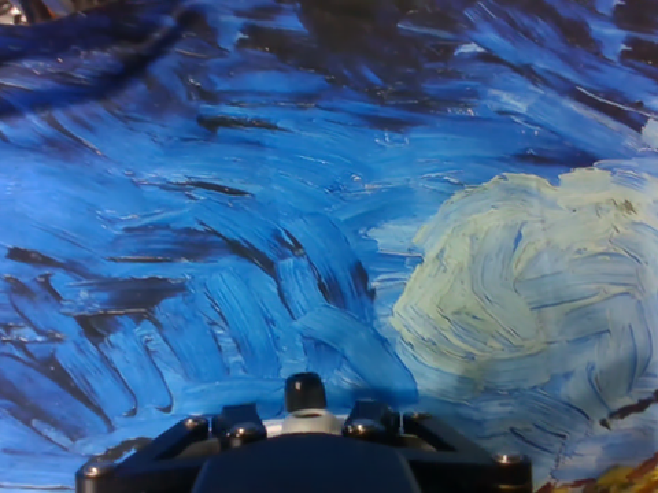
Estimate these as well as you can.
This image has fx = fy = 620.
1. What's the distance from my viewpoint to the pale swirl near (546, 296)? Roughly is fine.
435 mm
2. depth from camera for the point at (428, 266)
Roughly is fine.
432 mm
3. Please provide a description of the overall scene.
The photo shows a close view of a painted or printed surface filled with thick, sweeping blue brushstrokes, with a pale yellowish swirl on the right. A dark mechanical device, apparently the gripper, extends into view at the bottom. A small patch of yellow and orange strokes is visible in the lower right corner.
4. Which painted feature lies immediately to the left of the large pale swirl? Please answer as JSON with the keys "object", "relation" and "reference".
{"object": "blue brushstrokes", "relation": "left of", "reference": "large pale swirl"}
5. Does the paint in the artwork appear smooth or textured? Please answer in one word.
Textured
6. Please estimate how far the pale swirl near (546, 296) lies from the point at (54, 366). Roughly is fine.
338 mm
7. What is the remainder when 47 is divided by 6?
The remainder is 5.
